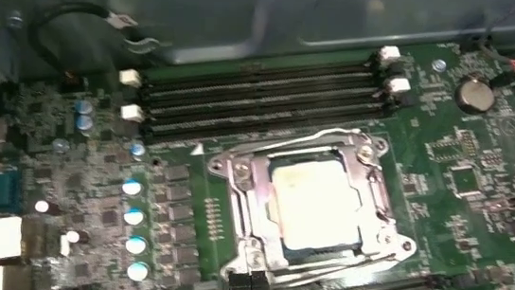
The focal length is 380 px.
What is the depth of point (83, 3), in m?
0.16
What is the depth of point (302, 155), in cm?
20.4
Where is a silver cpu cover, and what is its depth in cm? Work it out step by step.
Position in the image: (310, 192)
Edges: (297, 138), (322, 277)
Apparent size = √((322 - 297)² + (277 - 138)²) = 141 px
True size ≈ 7.3 cm
Distance from the camera = focal length · true size / apparent size = 380 · 7.3 / 141 = 19.7 cm
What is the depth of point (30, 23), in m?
0.16
